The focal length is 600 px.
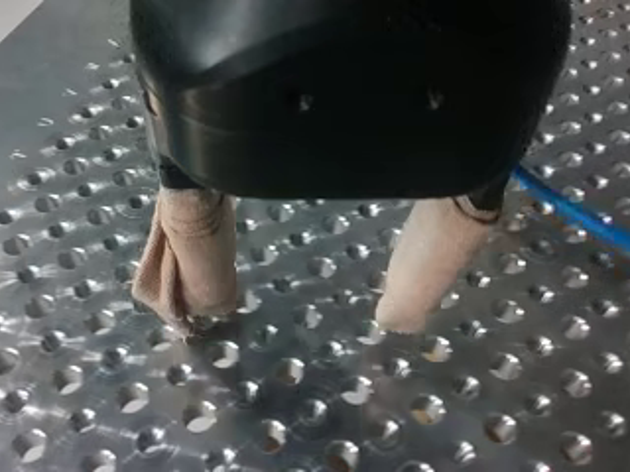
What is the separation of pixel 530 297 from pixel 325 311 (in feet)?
0.220

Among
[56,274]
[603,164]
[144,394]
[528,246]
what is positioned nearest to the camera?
[144,394]

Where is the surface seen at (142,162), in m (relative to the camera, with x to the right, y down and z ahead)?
(-0.066, -0.028, 0.227)

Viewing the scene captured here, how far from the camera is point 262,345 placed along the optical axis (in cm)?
18.0

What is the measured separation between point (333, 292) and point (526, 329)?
0.061m

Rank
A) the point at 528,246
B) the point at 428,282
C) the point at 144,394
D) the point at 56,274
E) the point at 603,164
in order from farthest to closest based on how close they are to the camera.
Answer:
1. the point at 603,164
2. the point at 528,246
3. the point at 56,274
4. the point at 144,394
5. the point at 428,282

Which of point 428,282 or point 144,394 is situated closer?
point 428,282

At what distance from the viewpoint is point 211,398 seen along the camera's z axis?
167mm

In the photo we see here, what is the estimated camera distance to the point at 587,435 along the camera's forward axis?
0.555 feet

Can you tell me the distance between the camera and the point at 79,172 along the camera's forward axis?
0.222 m

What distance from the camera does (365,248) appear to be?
0.678 feet

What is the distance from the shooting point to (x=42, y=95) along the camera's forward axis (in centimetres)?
24.8

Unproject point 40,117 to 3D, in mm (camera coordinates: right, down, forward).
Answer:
(-111, -48, 239)

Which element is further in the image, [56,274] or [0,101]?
[0,101]

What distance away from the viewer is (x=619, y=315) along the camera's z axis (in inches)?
7.72

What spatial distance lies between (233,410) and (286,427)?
0.62 inches

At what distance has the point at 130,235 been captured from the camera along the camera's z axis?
0.669 ft

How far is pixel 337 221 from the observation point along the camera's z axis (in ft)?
0.703

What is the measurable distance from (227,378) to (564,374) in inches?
3.92

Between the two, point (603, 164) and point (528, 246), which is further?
point (603, 164)

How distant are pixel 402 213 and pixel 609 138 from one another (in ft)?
0.325

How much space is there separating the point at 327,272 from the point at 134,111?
0.112 metres

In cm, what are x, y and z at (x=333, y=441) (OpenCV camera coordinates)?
(0.5, 5.6, 16.2)
